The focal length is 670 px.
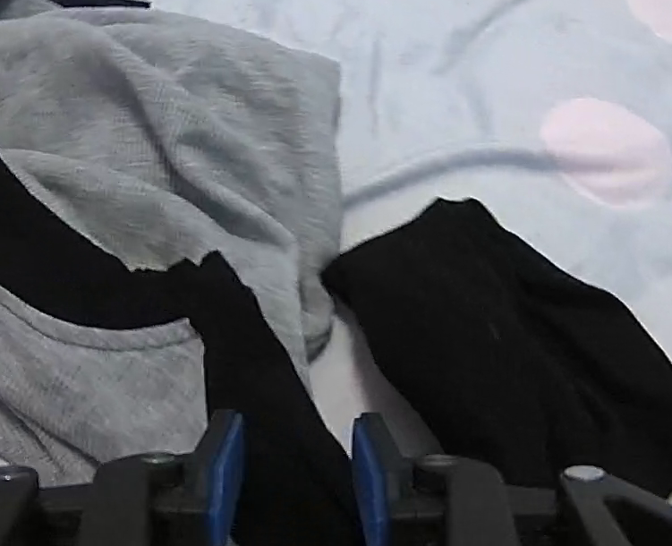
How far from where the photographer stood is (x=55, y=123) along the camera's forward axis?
26.2 centimetres

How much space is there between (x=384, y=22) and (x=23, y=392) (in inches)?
10.01

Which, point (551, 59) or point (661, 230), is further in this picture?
point (551, 59)

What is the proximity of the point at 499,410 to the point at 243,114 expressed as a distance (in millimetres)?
154

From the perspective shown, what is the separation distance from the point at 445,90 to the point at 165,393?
0.652 ft

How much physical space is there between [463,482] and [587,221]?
0.224m

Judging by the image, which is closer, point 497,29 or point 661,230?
point 661,230

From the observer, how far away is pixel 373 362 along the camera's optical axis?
0.819 feet

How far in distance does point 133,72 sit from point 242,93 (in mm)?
46

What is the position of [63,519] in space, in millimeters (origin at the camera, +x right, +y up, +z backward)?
(-38, -35, -83)

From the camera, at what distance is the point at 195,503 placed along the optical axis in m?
0.088

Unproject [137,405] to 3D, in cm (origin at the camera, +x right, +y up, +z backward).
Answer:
(-6.5, -4.4, -20.9)

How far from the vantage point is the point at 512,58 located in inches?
12.94

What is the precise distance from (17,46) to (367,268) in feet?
0.632

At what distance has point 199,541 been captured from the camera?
87 mm

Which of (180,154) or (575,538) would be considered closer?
(575,538)

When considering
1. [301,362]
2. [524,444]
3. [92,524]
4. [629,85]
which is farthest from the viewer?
[629,85]

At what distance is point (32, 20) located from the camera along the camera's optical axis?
277 mm

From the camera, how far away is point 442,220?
10.39 inches

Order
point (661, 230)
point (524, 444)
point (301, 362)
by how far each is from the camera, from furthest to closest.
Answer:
point (661, 230) > point (301, 362) > point (524, 444)

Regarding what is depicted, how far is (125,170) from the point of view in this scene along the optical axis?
0.254 metres

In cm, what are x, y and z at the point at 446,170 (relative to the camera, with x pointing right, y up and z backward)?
(5.0, 4.6, -29.2)

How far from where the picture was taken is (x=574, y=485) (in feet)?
0.283
